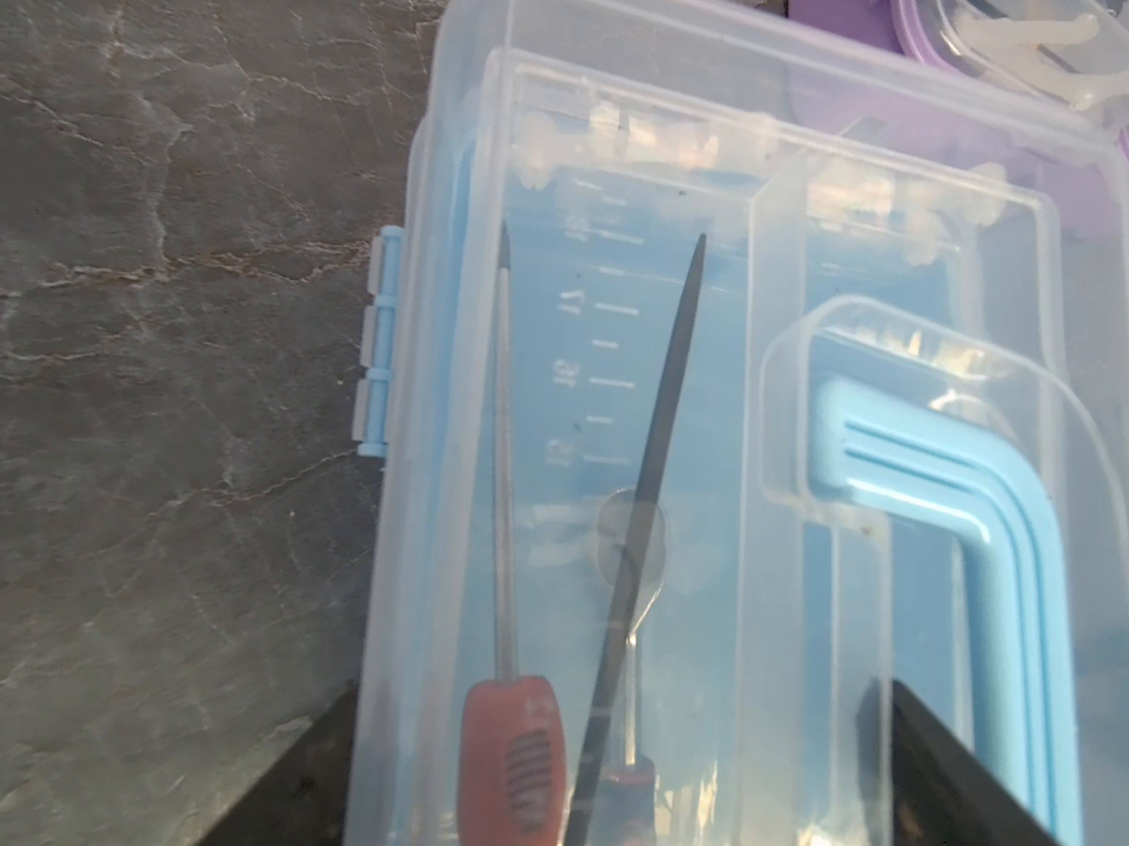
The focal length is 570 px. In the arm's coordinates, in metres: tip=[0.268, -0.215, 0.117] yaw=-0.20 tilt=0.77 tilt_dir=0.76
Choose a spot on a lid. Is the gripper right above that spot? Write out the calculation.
Lid: at (857, 456)
Spot straight below the gripper: (444, 600)
Gap right in the picture: about 0.027 m
Gap up in the picture: about 0.040 m
Picture right, in the arm's axes = (cos(yaw), sin(yaw)) = (cos(-0.20), sin(-0.20)) = (0.980, -0.199)
Picture up, in the arm's axes = (-sin(yaw), cos(yaw)) = (0.199, 0.980)
Move = gap right * picture right + gap up * picture up = 0.027 * (0.980, -0.199) + 0.040 * (0.199, 0.980) = (0.034, 0.034) m
Goal = tip + move = (0.268, -0.215) + (0.034, 0.034) = (0.302, -0.181) m
Length of the move = sqrt(0.034^2 + 0.034^2) = 0.048 m
Lined up (within 0.02 m)? 0.048 >= 0.02, so no
